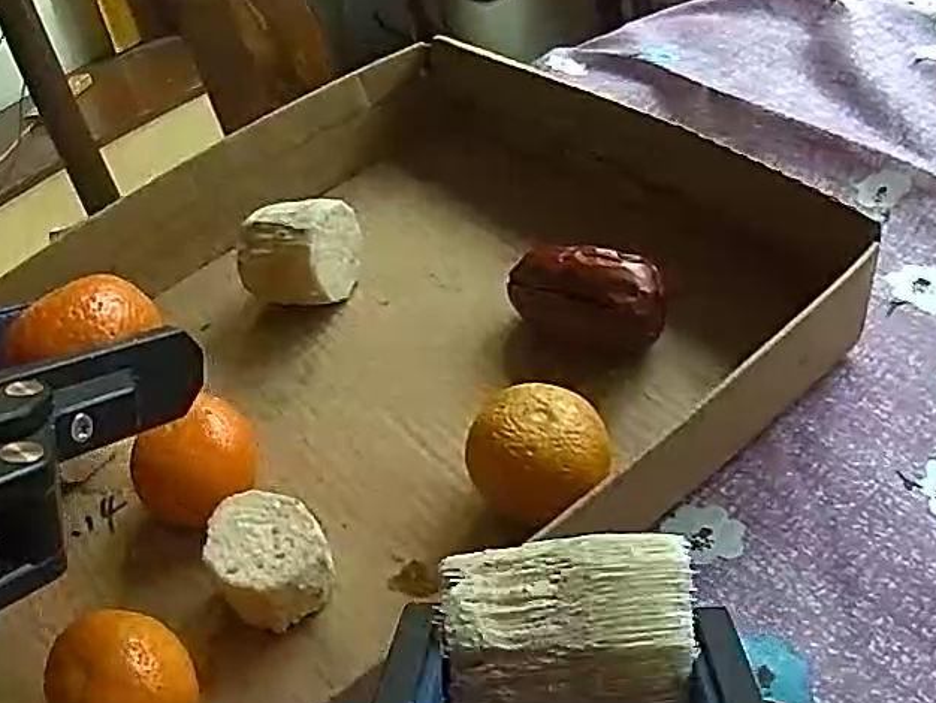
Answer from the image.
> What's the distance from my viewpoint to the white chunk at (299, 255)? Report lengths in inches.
Its depth is about 10.4 in.
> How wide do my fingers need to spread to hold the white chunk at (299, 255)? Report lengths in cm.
About 4.0 cm across.
